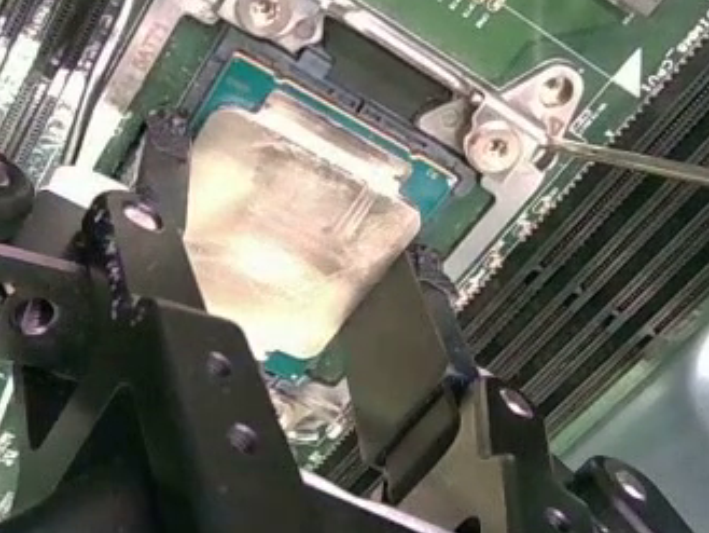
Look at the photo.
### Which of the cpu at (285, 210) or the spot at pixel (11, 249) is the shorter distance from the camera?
The spot at pixel (11, 249) is nearer the lens.

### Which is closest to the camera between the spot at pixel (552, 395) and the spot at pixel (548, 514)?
The closer one is the spot at pixel (548, 514).

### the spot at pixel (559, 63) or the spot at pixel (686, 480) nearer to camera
Going with the spot at pixel (559, 63).

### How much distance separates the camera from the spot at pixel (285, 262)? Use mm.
The camera is 149 millimetres from the spot at pixel (285, 262).

